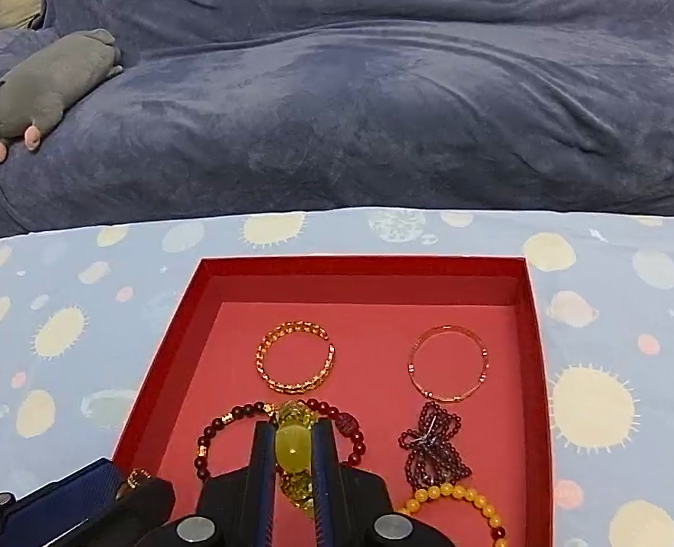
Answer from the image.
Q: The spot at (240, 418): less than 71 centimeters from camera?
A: Yes.
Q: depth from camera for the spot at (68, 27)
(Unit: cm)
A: 123.5 centimeters.
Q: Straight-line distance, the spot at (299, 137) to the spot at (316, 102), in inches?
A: 2.8 inches.
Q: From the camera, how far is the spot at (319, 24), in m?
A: 1.059 meters.
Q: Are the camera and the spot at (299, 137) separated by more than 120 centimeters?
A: No.
